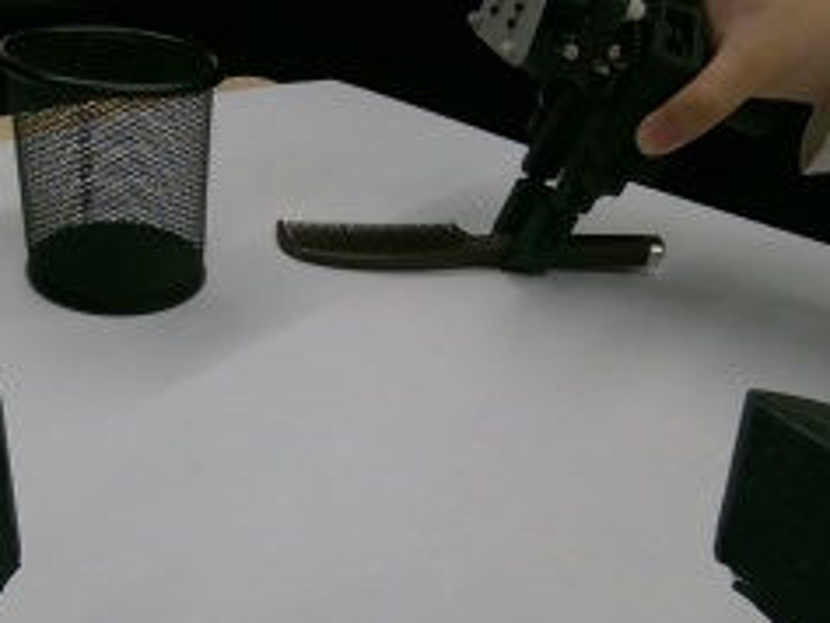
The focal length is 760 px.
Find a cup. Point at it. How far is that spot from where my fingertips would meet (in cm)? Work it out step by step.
Where the fingertips would meet: pixel (385, 432), depth ≈ 11.2 cm
Cup: pixel (113, 204), depth ≈ 30.5 cm
Forward = object depth - fingertip depth = 30.5 - 11.2 = 19.3 cm
Right of the fingertips ≈ -9.2 cm
Down from the fingertips ≈ -8.8 cm
Distance = √(forward² + right² + down²) = √(19.3² + (-9.2)² + (-8.8)²) = 23.1 cm
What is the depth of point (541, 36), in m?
0.33
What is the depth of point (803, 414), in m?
0.09
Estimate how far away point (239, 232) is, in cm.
41.9
